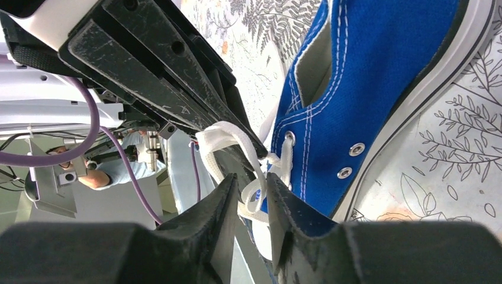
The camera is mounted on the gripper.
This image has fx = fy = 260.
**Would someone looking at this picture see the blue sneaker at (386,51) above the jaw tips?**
yes

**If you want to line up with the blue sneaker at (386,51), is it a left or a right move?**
right

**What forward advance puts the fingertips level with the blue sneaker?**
0.3 inches

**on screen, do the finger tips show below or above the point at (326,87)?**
below

